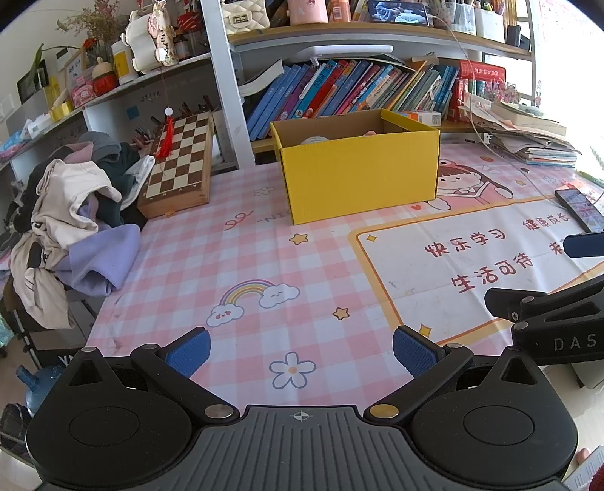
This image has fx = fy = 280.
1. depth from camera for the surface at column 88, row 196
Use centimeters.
39.1 cm
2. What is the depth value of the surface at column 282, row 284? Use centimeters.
32.1 cm
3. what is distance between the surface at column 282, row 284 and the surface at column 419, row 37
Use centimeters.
80.2 cm
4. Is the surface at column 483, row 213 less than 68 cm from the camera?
yes
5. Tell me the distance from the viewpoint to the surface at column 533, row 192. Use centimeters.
41.6 cm
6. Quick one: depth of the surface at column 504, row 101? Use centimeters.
62.1 cm
